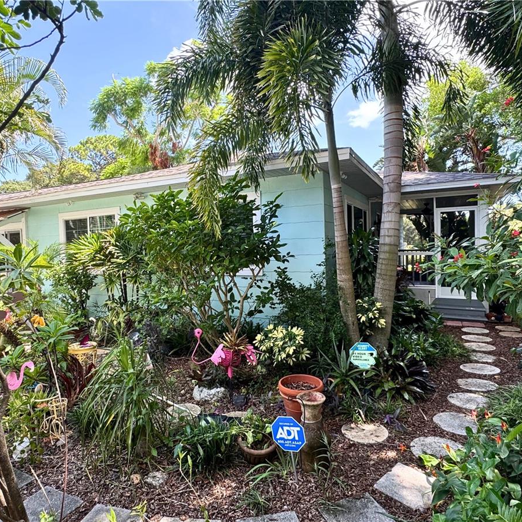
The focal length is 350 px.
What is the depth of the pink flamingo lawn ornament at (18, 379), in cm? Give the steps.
Edges: (31, 361), (9, 390)
True size ≈ 30.4 cm
Size in pixels = sqrt((31 - 9)^2 + (390 - 361)^2) = 36 px
Distance = focal length * true size / size in pixels = 350 * 30.4 / 36 = 295.6 cm
